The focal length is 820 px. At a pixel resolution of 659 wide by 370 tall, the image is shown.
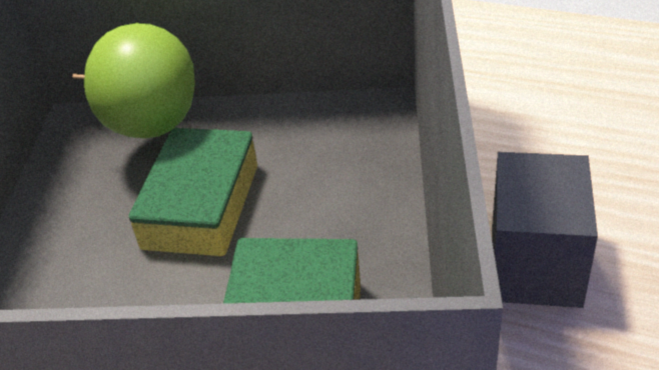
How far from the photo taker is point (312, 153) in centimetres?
59.3

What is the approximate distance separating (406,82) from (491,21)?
4.85 inches

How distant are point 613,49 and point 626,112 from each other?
0.084m

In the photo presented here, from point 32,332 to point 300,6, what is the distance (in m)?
0.420

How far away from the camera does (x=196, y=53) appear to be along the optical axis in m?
0.628

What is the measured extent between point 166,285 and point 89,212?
0.095 m

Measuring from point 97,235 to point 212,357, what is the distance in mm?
347

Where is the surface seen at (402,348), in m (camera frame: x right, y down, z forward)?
(0.019, 0.043, 0.218)

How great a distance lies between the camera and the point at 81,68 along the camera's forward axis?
0.640m

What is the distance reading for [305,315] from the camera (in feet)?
0.689

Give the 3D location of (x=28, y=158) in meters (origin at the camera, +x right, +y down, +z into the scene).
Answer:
(-0.225, -0.020, 0.615)

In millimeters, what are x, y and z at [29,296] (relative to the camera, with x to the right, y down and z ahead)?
(-187, 70, 512)

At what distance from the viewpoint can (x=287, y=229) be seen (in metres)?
0.538

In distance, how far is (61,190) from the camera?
1.918 feet

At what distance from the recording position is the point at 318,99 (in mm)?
641

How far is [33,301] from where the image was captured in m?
0.509

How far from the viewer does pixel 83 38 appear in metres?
0.622
